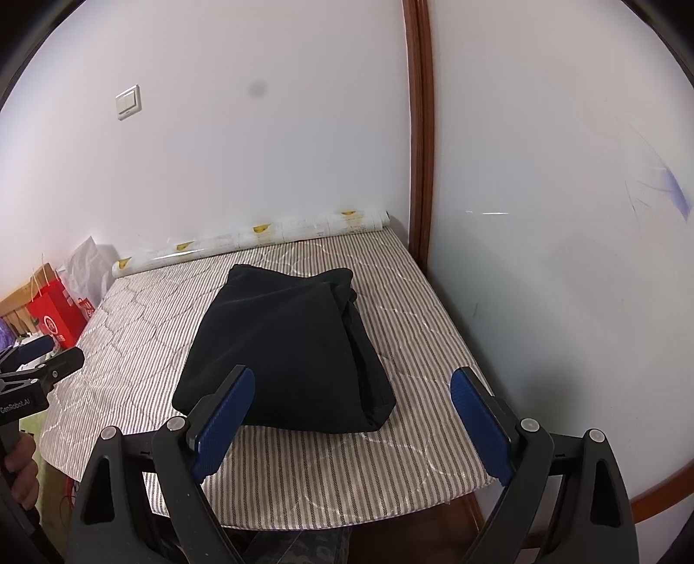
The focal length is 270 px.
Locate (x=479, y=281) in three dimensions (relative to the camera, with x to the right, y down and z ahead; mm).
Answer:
(273, -27, 519)

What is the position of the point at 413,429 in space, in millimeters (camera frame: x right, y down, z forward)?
(78, 168, 298)

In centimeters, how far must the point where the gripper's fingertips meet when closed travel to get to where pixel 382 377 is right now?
18.9

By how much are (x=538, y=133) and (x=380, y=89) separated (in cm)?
44.1

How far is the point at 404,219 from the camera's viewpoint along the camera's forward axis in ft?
2.508

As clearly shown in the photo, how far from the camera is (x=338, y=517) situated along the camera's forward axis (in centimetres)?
21.5

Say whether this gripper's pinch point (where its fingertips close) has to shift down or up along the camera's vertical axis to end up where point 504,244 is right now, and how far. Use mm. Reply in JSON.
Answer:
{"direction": "up", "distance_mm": 125}

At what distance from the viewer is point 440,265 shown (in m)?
0.697

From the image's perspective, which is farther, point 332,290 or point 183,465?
point 332,290

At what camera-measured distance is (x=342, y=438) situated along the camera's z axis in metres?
0.294

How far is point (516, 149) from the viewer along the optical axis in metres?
0.319

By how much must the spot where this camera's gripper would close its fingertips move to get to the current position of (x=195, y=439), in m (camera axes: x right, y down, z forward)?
(-0.047, 0.007, -0.067)

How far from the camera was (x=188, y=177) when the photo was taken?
58.5cm

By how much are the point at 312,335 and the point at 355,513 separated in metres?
0.217

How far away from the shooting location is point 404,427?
0.301 metres

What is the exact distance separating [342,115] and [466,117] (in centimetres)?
30.6

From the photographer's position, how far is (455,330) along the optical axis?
42.3 centimetres

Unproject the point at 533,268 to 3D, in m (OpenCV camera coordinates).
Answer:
(0.288, -0.040, 0.351)

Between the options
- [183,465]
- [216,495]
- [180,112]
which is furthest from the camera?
[180,112]

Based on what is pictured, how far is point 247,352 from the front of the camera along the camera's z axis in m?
0.307

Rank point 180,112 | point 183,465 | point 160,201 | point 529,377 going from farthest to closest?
point 160,201
point 180,112
point 529,377
point 183,465

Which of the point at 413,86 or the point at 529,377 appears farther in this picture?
the point at 413,86

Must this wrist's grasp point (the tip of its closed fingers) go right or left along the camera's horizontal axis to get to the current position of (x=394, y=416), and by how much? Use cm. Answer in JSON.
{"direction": "right", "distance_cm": 5.5}

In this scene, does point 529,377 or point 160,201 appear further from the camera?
point 160,201

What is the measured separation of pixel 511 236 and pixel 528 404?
298mm

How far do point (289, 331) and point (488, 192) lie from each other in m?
0.422

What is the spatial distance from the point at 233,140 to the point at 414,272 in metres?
0.554
